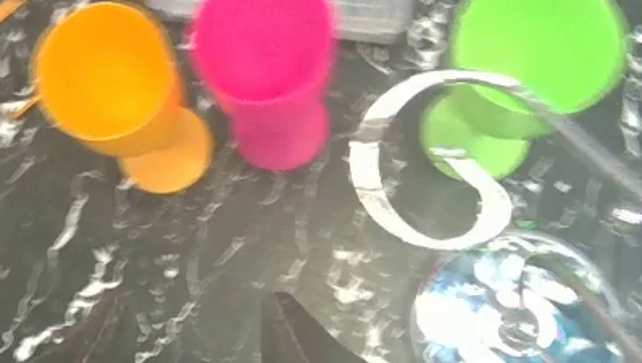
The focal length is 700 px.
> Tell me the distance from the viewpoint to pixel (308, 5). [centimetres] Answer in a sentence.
Measured from the camera, pixel (308, 5) is 42 cm away.
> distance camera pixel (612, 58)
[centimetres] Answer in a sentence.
Along the camera's viewing axis, pixel (612, 58) is 40 cm out.
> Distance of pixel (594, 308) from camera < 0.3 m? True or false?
False.
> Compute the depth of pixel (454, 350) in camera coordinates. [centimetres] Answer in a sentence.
Pixel (454, 350) is at a depth of 50 cm.
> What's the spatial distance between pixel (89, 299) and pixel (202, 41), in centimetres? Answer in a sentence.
From pixel (89, 299) to pixel (202, 41) it is 24 cm.
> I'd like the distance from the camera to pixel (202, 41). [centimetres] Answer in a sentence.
Measured from the camera, pixel (202, 41) is 41 cm away.
